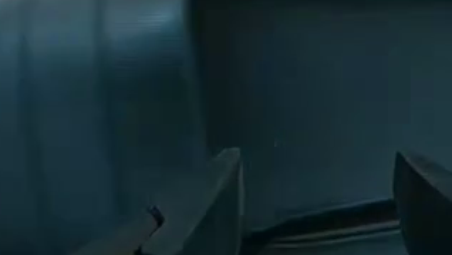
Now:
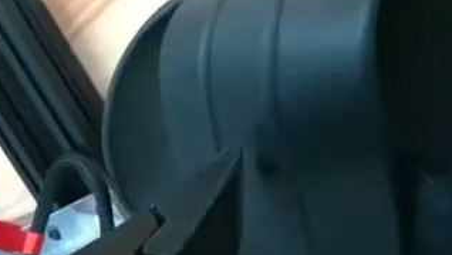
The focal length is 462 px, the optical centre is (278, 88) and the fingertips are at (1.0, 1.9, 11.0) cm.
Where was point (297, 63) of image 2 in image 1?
[131, 44]
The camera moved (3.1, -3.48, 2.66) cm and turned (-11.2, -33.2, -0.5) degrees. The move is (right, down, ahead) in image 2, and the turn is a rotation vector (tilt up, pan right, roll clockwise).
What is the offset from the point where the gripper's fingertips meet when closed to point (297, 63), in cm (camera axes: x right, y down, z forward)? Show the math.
Match in image 1: (131, 44)
Lens distortion: small
Corrected for the turn = (131, 44) rotated by (11.2, 33.2, 0.5) degrees = (408, -52)
Parallax in y = -52 - 63 = -115 px
Pixels from centre = -52 - 88 = -140 px
Depth = (focal length × move down - pixels from centre × move ahead) / parallax = (462 × (-3.48) - (-140) × 2.66) / (-115) = (-1607.76 - (-372.4)) / (-115) = -1235.36 / (-115) = 10.7 cm
Right of the camera = (x - centre x) × depth / focal length = (297 - 278) × 10.7 / 462 = 0.4 cm
Down from the camera = (y - centre y) × depth / focal length = (63 - 88) × 10.7 / 462 = -0.6 cm
From the fingertips = (right, down, depth) - fingertips = (0.4, -0.6, 10.7) - (1.0, 1.9, 11.0) = (-0.6, -2.5, -0.3) cm
Would the fingertips close on that exact spot? no
